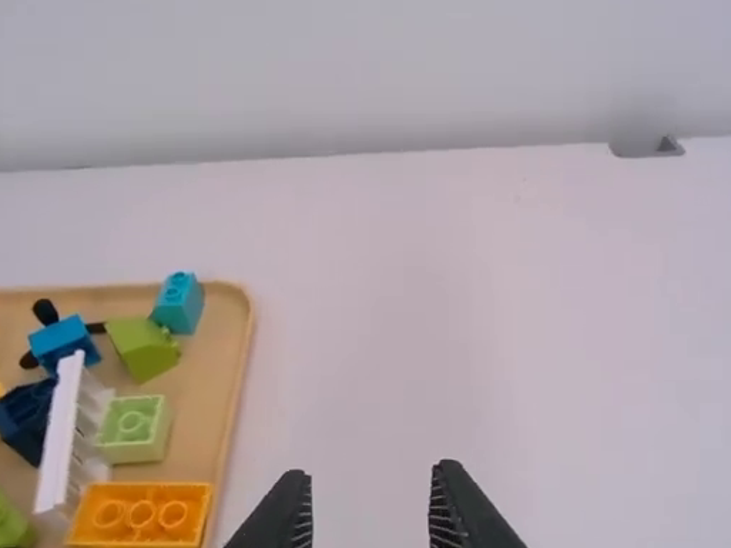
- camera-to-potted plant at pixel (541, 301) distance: Potted plant not found
- the spot at pixel (4, 544) depth (from camera): 10 inches
- extra camera distance the spot at pixel (84, 101) compared to the spot at pixel (730, 456): 10 inches
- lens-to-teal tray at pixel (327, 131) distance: Not visible
- pixel of the tan tray: (210, 375)
